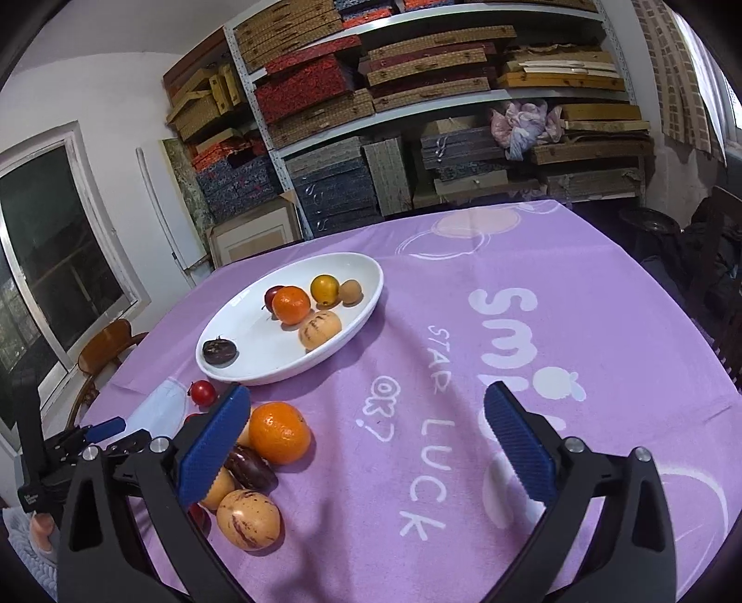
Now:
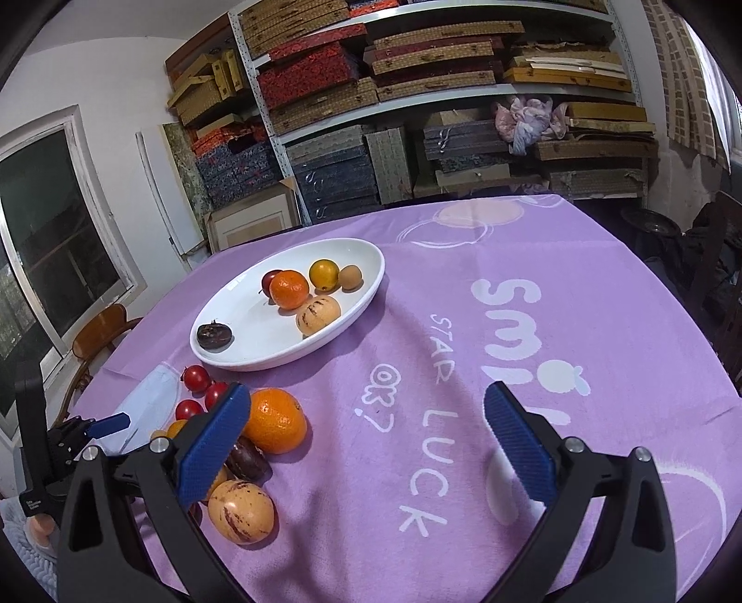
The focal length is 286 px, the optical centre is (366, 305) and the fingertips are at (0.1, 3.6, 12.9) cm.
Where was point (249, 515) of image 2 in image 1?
[256, 522]
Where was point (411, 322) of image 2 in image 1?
[409, 334]
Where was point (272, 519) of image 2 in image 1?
[278, 526]
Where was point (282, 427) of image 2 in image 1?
[287, 438]
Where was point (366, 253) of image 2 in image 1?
[365, 267]
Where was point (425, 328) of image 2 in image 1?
[423, 340]
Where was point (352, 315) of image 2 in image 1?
[352, 329]
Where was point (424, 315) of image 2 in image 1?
[422, 326]
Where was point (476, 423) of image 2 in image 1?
[472, 431]
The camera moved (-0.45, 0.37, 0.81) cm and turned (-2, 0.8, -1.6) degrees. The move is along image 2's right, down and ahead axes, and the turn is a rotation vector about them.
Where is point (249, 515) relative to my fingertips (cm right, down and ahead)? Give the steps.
In image 1: (256, 522)
Lens distortion: too large to triangulate
Depth by eye ≈ 12.2 cm
Right of the camera ≈ -6.8 cm
Down from the camera ≈ 12.2 cm
Offset = (right, down, depth) − fingertips = (-6.8, 12.2, 12.2) − (0.1, 3.6, 12.9) = (-6.9, 8.6, -0.7) cm
Between the fingers? no
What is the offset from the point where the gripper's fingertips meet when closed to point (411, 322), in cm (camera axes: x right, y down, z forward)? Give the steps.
In image 1: (409, 334)
Lens distortion: small
Without the rotation = (409, 334) rotated by (2, -0.8, 1.6) degrees = (404, 325)
Disparity in x = 404 − 411 = -7 px, too small to triangulate
Depth by eye ≈ 25.3 cm
Right of the camera = (x − centre x) × depth ÷ focal length = (411 − 366) × 25.3 ÷ 286 = 4.0 cm
Down from the camera = (y − centre y) × depth ÷ focal length = (322 − 305) × 25.3 ÷ 286 = 1.5 cm
Offset = (right, down, depth) − fingertips = (4.0, 1.5, 25.3) − (0.1, 3.6, 12.9) = (3.9, -2.1, 12.4) cm
Between the fingers? no
